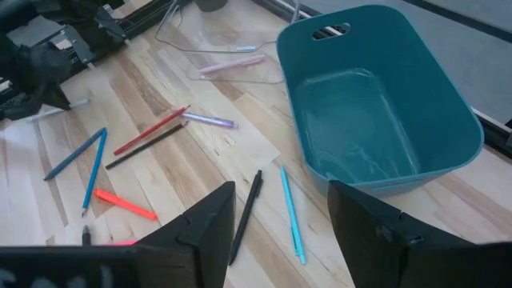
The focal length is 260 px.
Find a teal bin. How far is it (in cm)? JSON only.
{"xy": [388, 126], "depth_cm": 41.0}
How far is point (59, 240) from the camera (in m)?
0.43
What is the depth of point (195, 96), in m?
0.53
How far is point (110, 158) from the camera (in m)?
0.49
